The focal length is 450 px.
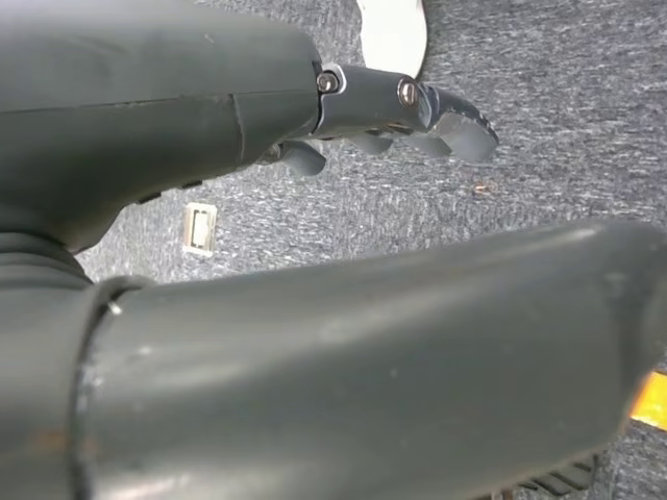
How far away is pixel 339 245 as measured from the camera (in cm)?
46.6

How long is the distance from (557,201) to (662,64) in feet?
0.352

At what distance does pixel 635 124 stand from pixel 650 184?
1.65 inches

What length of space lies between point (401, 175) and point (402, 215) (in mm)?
36

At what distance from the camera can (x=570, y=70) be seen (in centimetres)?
31.0

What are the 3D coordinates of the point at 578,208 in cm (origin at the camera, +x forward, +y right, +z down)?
(31.8, 17.9, -3.0)

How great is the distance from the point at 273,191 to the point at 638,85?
0.352 meters

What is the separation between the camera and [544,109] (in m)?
0.324

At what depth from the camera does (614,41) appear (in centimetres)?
29.2

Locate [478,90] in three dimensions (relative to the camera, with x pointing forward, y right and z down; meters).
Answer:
(0.353, 0.116, -0.127)

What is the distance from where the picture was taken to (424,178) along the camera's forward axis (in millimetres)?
391

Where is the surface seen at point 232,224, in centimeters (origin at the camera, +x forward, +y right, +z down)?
(57.2, -12.4, -3.2)

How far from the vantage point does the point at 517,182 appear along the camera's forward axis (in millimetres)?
343

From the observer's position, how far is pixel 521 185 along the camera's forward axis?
341mm

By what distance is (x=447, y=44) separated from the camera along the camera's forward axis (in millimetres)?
363

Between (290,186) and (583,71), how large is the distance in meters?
0.296

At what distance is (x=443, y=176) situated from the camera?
0.381 m

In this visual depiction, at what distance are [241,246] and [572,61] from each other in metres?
0.405
